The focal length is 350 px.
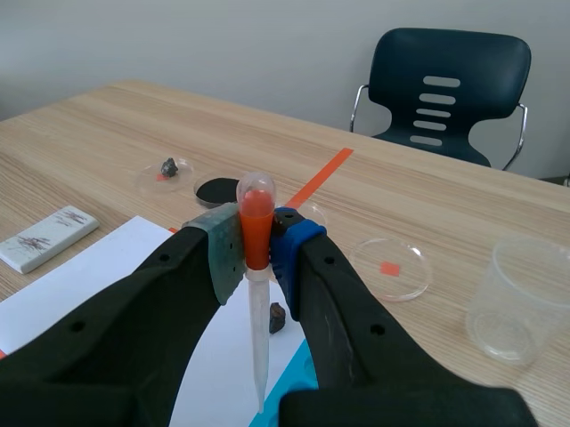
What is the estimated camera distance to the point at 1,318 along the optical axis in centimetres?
35.0

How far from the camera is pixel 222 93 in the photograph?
53.75 inches

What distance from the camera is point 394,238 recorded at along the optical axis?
1.453ft

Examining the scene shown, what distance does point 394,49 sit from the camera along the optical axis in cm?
107.3

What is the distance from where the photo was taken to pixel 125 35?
118.1 cm

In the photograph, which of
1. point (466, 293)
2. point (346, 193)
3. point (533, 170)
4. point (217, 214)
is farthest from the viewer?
point (533, 170)

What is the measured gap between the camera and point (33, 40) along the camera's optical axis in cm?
115.6

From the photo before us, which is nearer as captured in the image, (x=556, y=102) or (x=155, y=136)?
(x=155, y=136)

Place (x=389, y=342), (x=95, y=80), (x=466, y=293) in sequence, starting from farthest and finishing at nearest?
1. (x=95, y=80)
2. (x=466, y=293)
3. (x=389, y=342)

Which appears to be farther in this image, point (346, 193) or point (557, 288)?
point (346, 193)

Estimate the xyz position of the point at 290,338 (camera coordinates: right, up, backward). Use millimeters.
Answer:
(0, -122, -334)

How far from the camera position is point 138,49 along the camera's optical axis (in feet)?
3.995

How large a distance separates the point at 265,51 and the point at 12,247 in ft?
3.566

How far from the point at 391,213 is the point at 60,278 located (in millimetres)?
417

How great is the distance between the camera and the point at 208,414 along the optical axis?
281 mm

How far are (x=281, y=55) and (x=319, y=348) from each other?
133.5cm

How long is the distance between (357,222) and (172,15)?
108.5 cm

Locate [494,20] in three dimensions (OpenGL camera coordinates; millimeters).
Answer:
(705, 663, -1186)

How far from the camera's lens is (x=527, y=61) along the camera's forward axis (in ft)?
3.152

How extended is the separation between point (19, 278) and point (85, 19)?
3.587 feet

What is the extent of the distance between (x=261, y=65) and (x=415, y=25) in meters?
0.562

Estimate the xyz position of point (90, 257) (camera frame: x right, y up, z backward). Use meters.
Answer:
(-0.241, -0.055, -0.416)

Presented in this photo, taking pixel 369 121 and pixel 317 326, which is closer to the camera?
pixel 317 326
